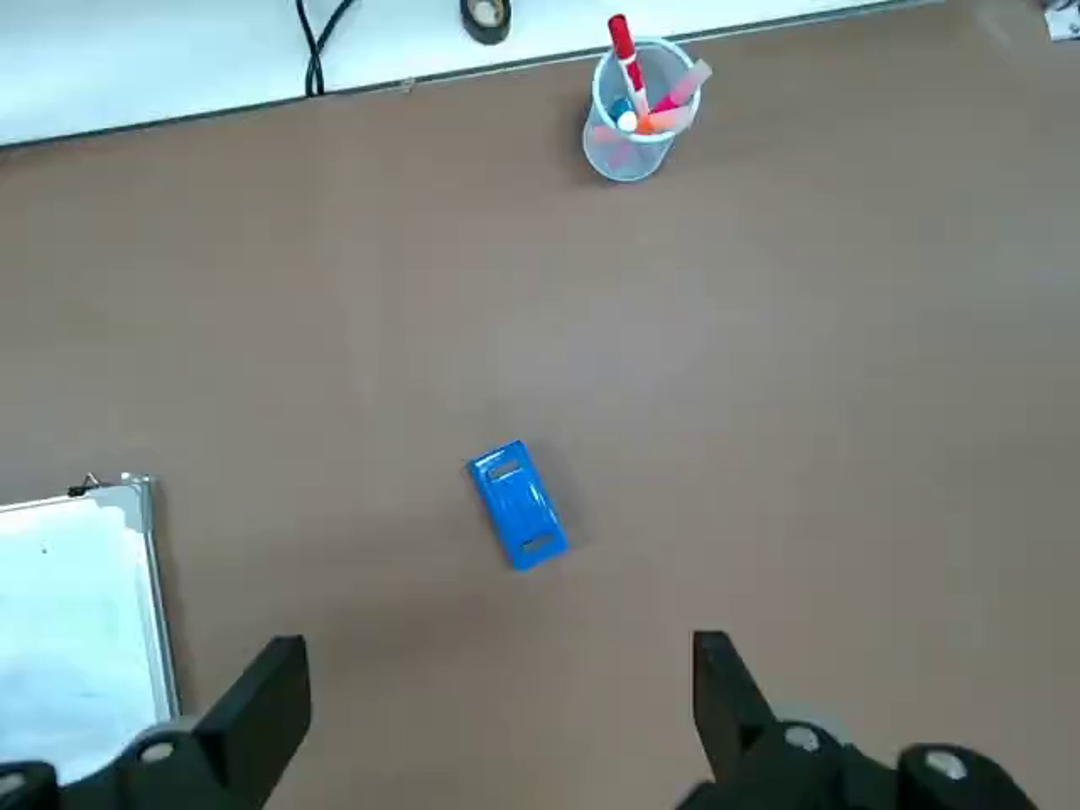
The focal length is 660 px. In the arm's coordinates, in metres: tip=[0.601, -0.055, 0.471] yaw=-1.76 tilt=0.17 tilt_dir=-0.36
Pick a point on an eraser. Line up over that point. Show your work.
Eraser: at (515, 505)
Where the gripper would land: (521, 492)
Error right in the image: about -0.005 m
Error up in the image: about -0.011 m
Image right, in the arm's axes = (cos(yaw), sin(yaw)) = (cos(-1.76), sin(-1.76)) = (-0.188, -0.982)
Image up, in the arm's axes = (-sin(yaw), cos(yaw)) = (0.982, -0.188)
Move = error right * image right + error up * image up = -0.005 * (-0.188, -0.982) + (-0.011) * (0.982, -0.188) = (-0.010, 0.007) m
Goal = tip + move = (0.601, -0.055) + (-0.010, 0.007) = (0.591, -0.048) m
Length of the move = sqrt((-0.010)^2 + 0.007^2) = 0.012 m
Lined up before moving (within 0.02 m)? 0.012 < 0.02, so yes
